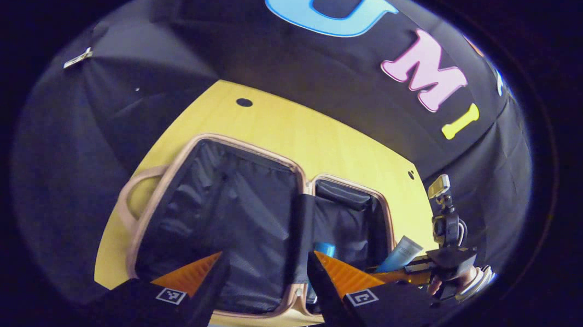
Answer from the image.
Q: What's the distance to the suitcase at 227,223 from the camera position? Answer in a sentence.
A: From where the picture was taken, the suitcase at 227,223 is about 25cm away.
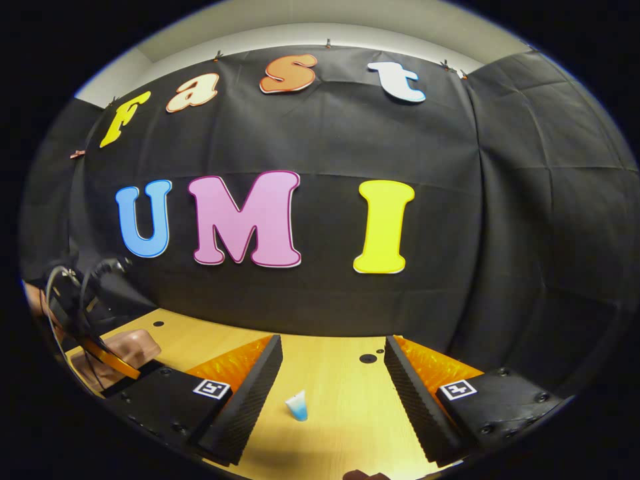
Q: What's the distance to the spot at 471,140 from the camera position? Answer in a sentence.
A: From where the picture was taken, the spot at 471,140 is about 52cm away.
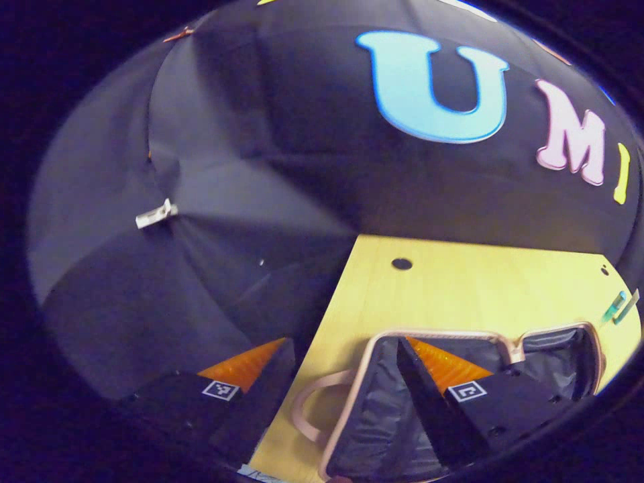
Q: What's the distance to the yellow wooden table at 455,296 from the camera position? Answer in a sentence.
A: From where the picture was taken, the yellow wooden table at 455,296 is about 38cm away.
